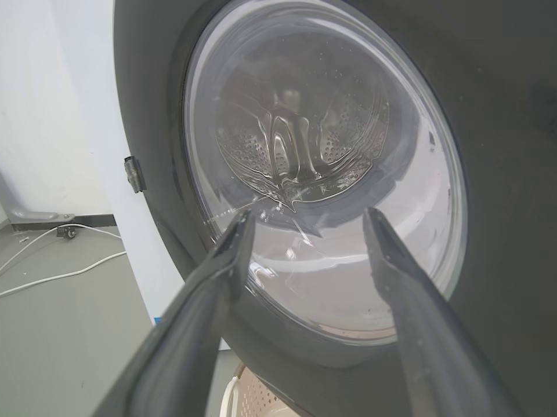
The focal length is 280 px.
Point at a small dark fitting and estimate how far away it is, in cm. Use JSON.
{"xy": [134, 173], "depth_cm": 36.7}
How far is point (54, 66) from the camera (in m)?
0.79
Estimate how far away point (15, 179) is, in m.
0.93
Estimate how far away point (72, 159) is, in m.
0.93
